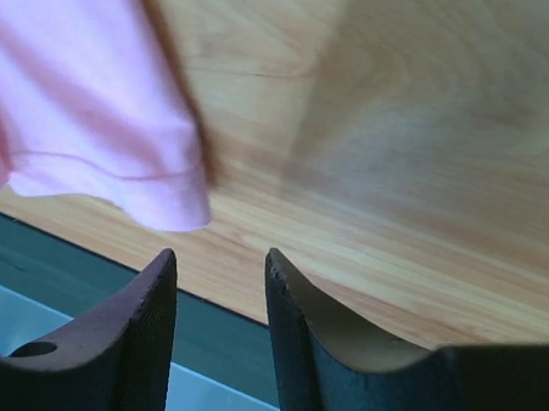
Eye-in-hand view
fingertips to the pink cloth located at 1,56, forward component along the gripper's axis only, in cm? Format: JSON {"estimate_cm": 5.5}
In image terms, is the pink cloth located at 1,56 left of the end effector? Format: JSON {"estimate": true}
